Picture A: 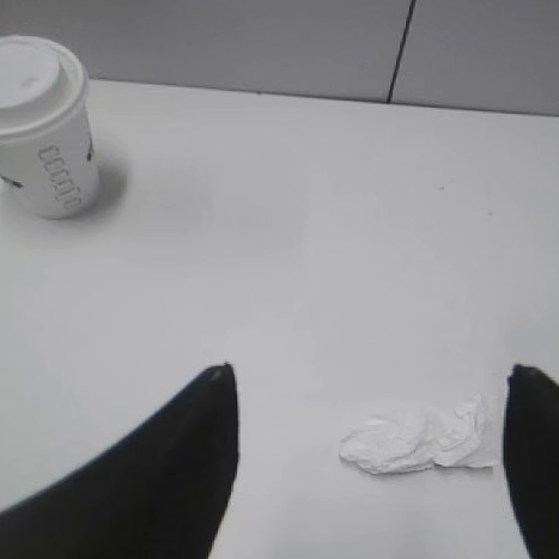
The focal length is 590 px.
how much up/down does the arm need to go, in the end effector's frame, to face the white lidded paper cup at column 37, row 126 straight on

up: 1.9 cm

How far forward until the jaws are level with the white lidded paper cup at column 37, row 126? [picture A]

around 26.6 cm

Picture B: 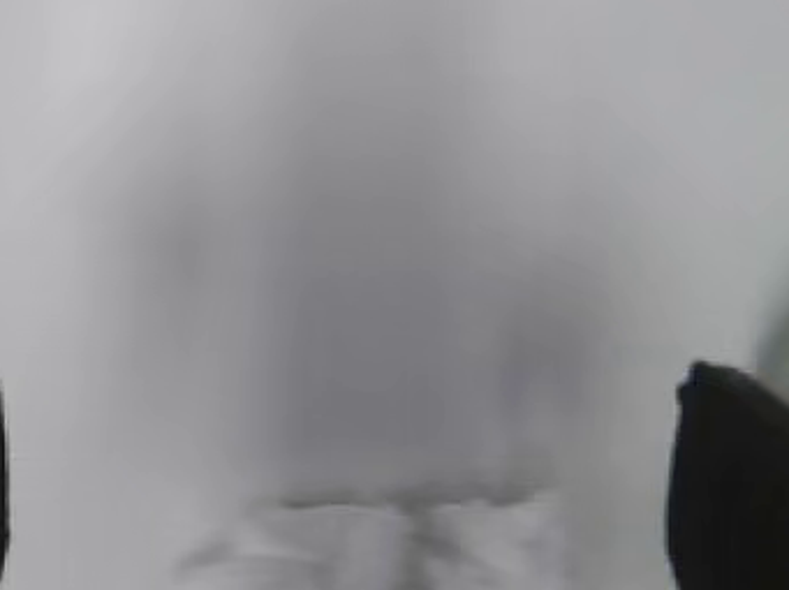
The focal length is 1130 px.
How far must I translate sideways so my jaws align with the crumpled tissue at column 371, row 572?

right: 1.0 cm

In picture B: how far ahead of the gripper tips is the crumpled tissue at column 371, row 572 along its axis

around 12.7 cm

